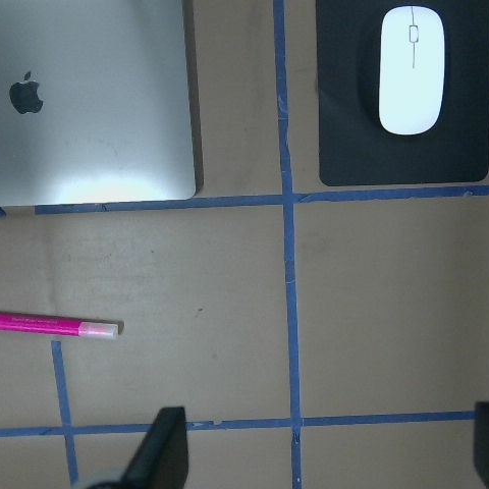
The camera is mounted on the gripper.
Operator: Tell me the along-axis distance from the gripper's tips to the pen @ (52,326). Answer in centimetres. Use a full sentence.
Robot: The remaining forward travel before the fingers are even with the pen @ (52,326) is 31.5 centimetres.
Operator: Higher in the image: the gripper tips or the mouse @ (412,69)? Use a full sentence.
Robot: The mouse @ (412,69) is higher in the image.
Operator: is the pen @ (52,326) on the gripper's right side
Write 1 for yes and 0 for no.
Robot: 0
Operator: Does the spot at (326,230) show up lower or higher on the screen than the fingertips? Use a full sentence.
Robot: The spot at (326,230) is higher in the photo.
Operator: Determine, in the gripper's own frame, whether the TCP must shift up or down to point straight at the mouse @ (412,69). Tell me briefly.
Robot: Shift up.
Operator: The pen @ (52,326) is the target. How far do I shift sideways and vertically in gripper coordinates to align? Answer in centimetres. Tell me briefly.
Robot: It's 25.7 centimetres to the left and 6.1 centimetres down.
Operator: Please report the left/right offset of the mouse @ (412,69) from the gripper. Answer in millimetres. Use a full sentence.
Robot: The side-to-side move that centers the gripper on the mouse @ (412,69) is 95 millimetres to the right.
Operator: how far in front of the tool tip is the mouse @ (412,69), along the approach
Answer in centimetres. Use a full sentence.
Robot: The forward distance from the fingertips along the tool axis to the mouse @ (412,69) is 28.9 centimetres.
